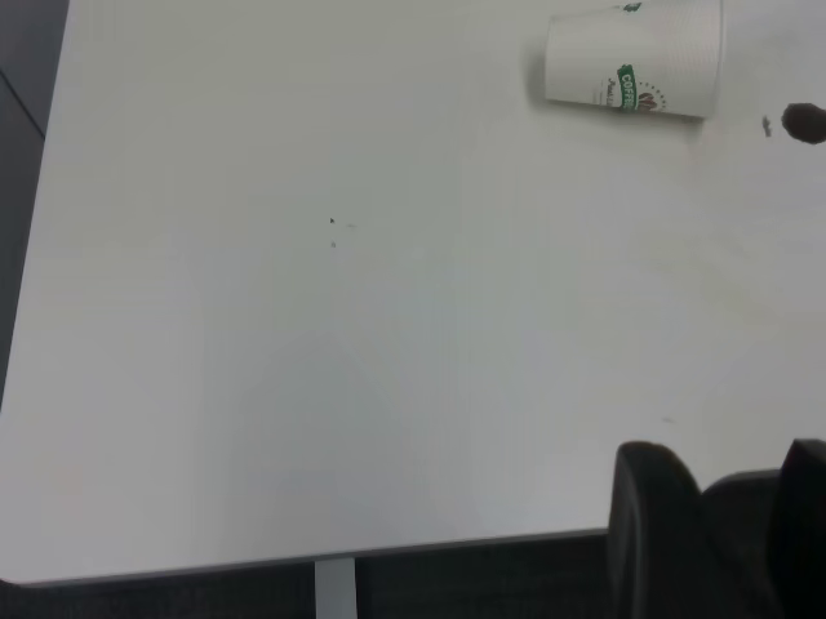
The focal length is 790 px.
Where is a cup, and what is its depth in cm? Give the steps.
Location: (633, 58)
Edges: (543, 59), (722, 59)
Size in the image = 722 - 543 = 179 px
Real size ≈ 12.2 cm
Depth = focal length * real size / size in the image = 790 * 12.2 / 179 = 53.8 cm
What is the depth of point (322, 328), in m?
0.533
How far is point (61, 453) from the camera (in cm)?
50.1
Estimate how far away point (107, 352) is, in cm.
53.1
